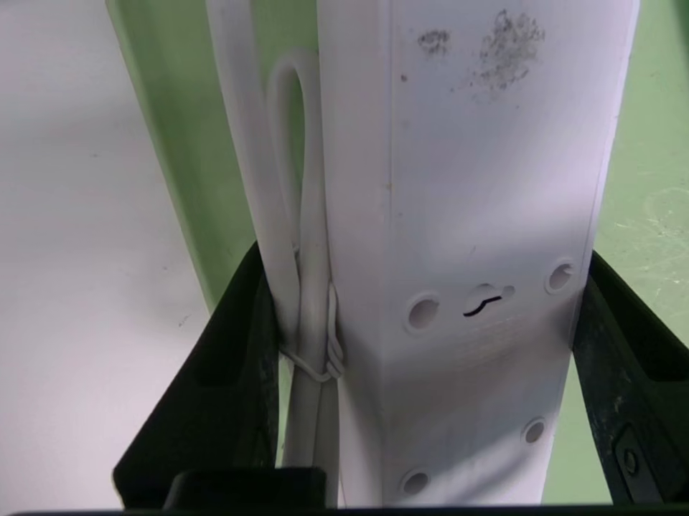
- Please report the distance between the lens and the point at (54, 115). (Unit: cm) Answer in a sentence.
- I'd estimate 15.0 centimetres.
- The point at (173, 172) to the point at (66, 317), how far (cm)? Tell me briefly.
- Around 7.7 centimetres, point to point.
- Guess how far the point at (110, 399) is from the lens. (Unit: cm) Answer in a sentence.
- The point at (110, 399) sits about 18.8 centimetres away.
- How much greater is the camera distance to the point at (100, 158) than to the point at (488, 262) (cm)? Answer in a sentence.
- My estimate is 6.4 centimetres.
